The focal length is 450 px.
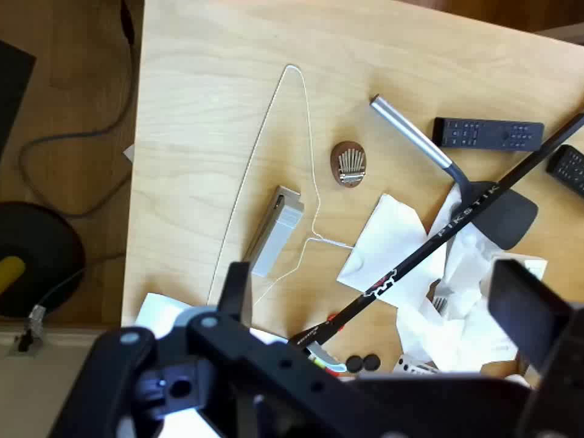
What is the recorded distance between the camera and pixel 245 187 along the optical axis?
25.76 inches

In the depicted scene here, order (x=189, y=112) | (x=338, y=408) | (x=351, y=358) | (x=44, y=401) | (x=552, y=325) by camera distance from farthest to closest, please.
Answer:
(x=44, y=401), (x=351, y=358), (x=189, y=112), (x=552, y=325), (x=338, y=408)

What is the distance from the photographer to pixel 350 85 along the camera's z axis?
652 millimetres

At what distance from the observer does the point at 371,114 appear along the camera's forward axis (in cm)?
66.9

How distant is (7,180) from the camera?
126.7 cm

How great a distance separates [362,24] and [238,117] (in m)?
0.221

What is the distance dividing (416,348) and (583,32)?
73.4 centimetres

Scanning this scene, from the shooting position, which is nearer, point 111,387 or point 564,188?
point 111,387

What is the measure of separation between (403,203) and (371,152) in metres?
0.100

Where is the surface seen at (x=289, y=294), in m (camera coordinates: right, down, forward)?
(-0.003, 0.121, 0.714)

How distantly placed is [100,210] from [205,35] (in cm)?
90.4

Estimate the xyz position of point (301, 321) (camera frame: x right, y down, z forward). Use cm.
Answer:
(1.5, 16.8, 73.1)

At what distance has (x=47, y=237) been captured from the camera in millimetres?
1294

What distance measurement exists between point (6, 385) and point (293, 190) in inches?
38.60

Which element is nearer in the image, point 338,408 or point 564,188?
point 338,408

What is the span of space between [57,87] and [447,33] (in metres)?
1.050

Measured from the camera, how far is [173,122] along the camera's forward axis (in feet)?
2.004

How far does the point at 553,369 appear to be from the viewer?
90mm

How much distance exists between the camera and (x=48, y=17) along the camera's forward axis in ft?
3.893

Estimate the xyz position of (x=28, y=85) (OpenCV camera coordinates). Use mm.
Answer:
(-719, -364, 1217)

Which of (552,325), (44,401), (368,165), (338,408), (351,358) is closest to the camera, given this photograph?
(338,408)

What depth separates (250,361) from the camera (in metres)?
0.093
